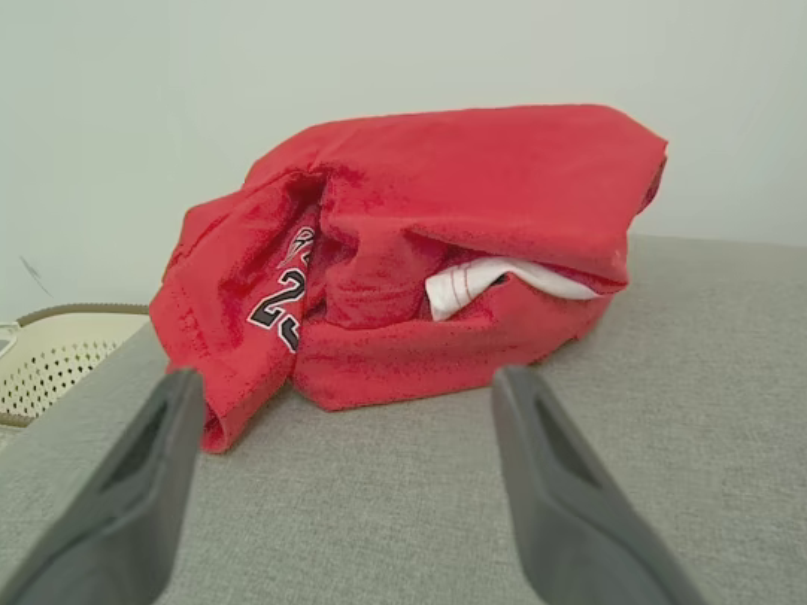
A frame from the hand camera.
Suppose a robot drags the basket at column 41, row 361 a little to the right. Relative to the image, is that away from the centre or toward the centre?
Toward the centre
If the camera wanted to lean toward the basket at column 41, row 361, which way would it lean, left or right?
Left
